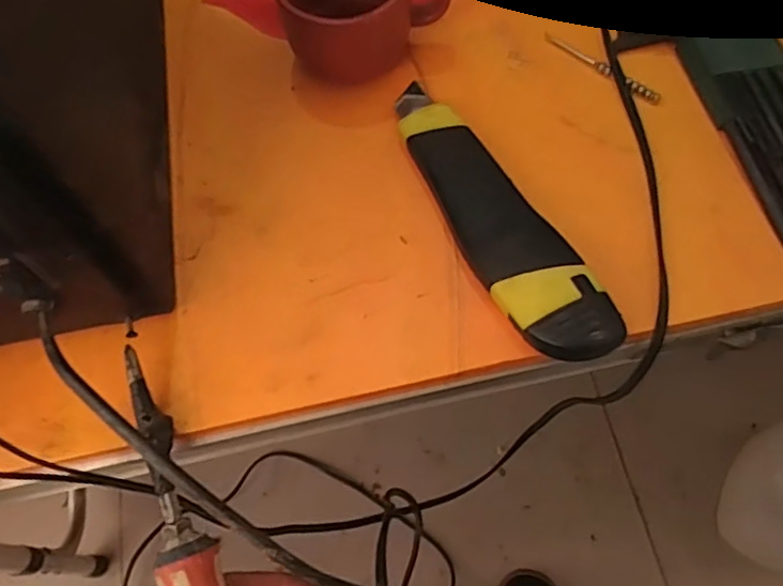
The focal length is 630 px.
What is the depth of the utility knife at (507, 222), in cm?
28.4
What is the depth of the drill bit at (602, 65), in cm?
32.3
